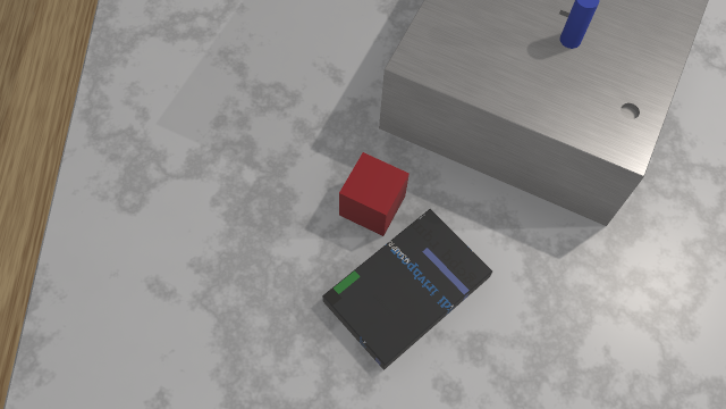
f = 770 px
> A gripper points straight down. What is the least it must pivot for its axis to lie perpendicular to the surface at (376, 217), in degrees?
89
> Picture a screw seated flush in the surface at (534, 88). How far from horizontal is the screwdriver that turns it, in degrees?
90
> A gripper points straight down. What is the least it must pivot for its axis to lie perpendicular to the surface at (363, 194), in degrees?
0
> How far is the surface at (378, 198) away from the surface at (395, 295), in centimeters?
7
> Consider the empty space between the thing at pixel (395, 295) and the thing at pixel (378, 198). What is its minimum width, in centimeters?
1
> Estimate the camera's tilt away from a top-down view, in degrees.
26
